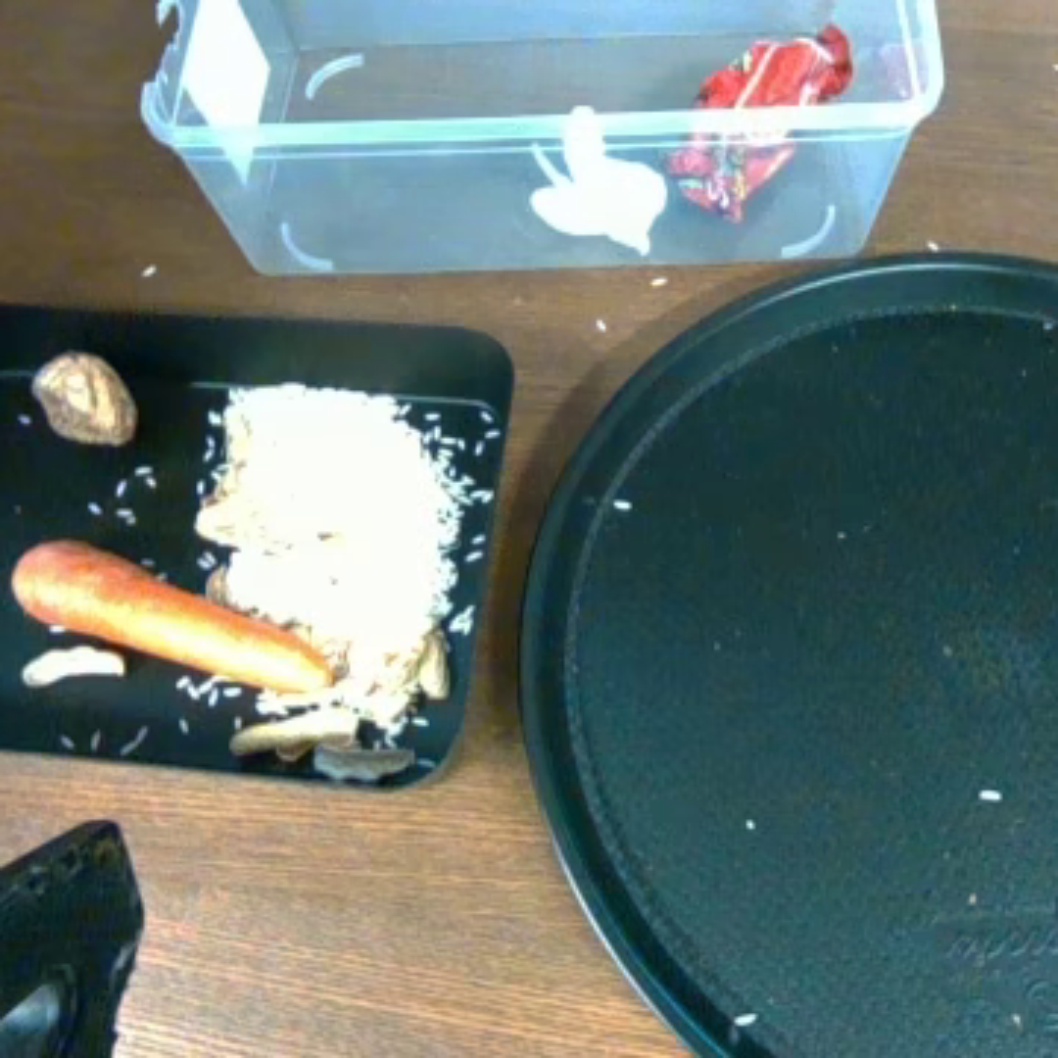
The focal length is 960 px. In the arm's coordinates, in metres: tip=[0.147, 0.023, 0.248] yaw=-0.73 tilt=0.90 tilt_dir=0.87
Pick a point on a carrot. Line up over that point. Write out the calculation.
Carrot: at (92, 592)
Going straight down, the gripper lands at: (622, 947)
Gap right in the picture ≈ -0.196 m
Gap up in the picture ≈ 0.117 m
Picture right, in the arm's axes = (cos(yaw), sin(yaw)) = (cos(-0.73), sin(-0.73)) = (0.745, -0.667)
Picture up, in the arm's axes = (-sin(yaw), cos(yaw)) = (0.667, 0.745)
Move = gap right * picture right + gap up * picture up = -0.196 * (0.745, -0.667) + 0.117 * (0.667, 0.745) = (-0.068, 0.218) m
Goal = tip + move = (0.147, 0.023) + (-0.068, 0.218) = (0.079, 0.241) m
Distance to move = sqrt((-0.068)^2 + 0.218^2) = 0.228 m
Lined up before the move (within 0.02 m)? 0.228 >= 0.02, so no
